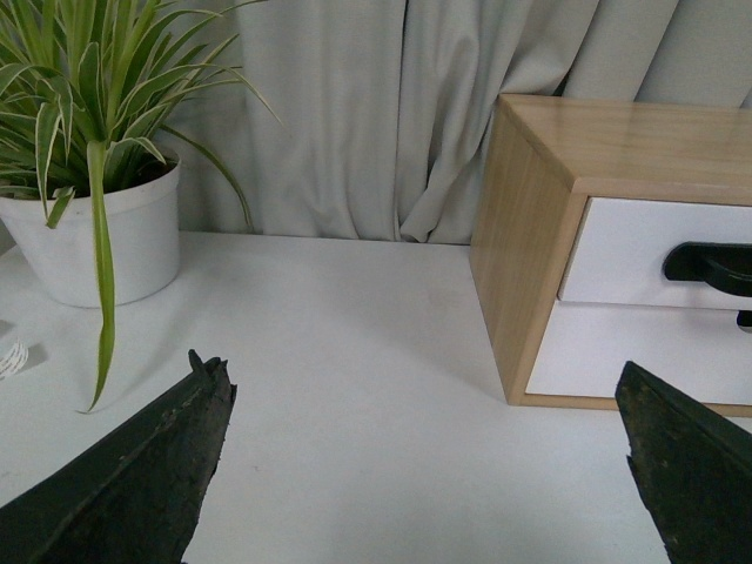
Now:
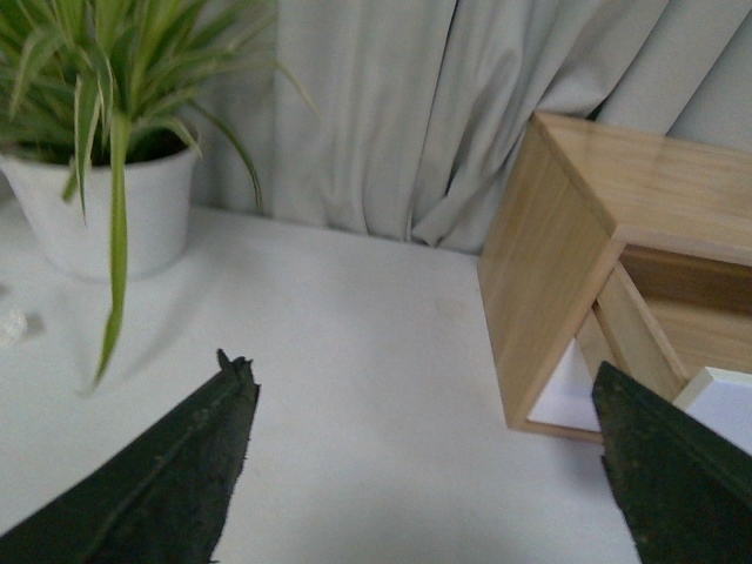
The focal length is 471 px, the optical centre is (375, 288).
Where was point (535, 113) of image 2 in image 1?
[499, 95]
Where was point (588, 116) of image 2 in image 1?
[554, 93]
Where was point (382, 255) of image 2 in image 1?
[373, 256]
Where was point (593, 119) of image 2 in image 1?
[560, 94]
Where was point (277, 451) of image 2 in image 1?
[276, 448]
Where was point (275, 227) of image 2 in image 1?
[266, 241]
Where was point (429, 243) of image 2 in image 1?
[419, 239]
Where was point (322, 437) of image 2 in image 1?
[320, 431]
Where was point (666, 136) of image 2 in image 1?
[635, 101]
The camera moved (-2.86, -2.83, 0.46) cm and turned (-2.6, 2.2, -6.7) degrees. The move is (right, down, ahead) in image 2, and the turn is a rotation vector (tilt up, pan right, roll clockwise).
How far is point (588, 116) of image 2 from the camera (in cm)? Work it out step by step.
Match in image 1: (554, 93)
Lens distortion: small
With the camera's turn undone = (554, 93) rotated by (2.6, -2.2, 6.7) degrees = (560, 92)
Shift in x = 560 − 588 = -28 px
Pixels from centre = 560 − 375 = 185 px
Depth = (focal length × move right − pixels from centre × move ahead) / shift = (471 × (-2.86) − 185 × 0.46) / (-28) = (-1347.06 − 85.1) / (-28) = -1432.16 / (-28) = 51.1 cm
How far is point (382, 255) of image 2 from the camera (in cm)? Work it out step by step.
Match in image 1: (373, 256)
Lens distortion: small
With the camera's turn undone = (373, 256) rotated by (2.6, -2.2, 6.7) degrees = (360, 233)
Shift in x = 360 − 382 = -22 px
Pixels from centre = 360 − 375 = -15 px
Depth = (focal length × move right − pixels from centre × move ahead) / shift = (471 × (-2.86) − (-15) × 0.46) / (-22) = (-1347.06 − (-6.9)) / (-22) = -1340.16 / (-22) = 60.9 cm
